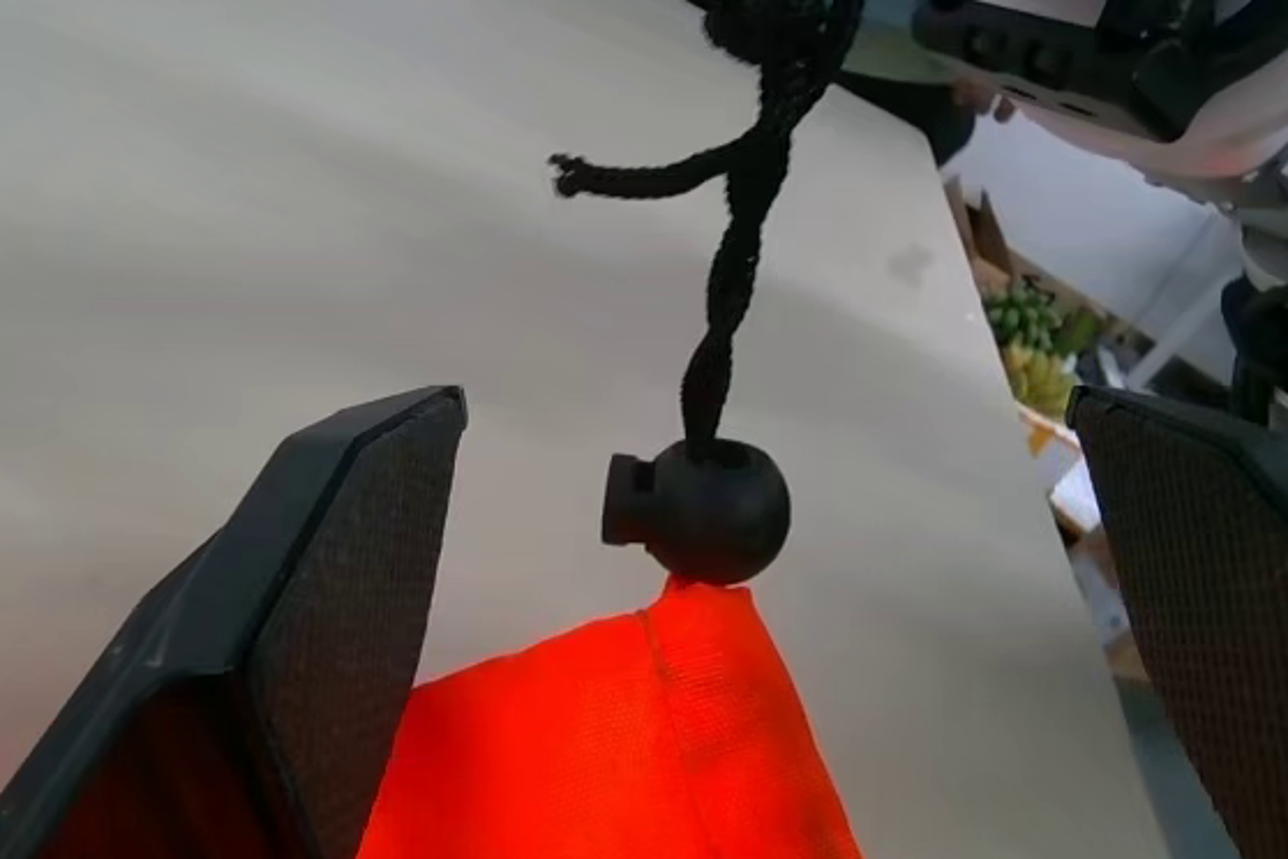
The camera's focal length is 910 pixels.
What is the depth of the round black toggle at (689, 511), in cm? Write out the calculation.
Real span ≈ 2.6 cm
Opposite edges: (603, 511), (790, 511)
Span in pixels = 790 - 603 = 187 px
Distance from the camera = focal length * real span / span in pixels = 910 * 2.6 / 187 = 12.7 cm
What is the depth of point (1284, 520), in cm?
6.9
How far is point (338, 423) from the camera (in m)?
0.083
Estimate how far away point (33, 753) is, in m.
0.054
